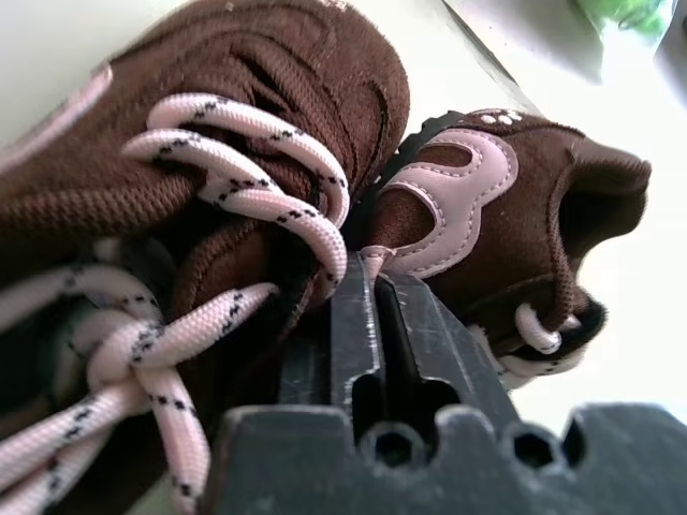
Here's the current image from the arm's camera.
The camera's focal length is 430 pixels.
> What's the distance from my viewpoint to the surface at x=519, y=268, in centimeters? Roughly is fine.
10 cm.
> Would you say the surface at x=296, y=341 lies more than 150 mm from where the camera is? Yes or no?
No.
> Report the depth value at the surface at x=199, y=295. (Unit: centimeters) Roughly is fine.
6 cm.
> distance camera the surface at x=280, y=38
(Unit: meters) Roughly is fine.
0.09 m.
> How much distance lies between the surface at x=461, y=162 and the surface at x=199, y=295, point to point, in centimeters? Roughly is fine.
8 cm.
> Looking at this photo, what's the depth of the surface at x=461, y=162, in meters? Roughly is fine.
0.11 m.
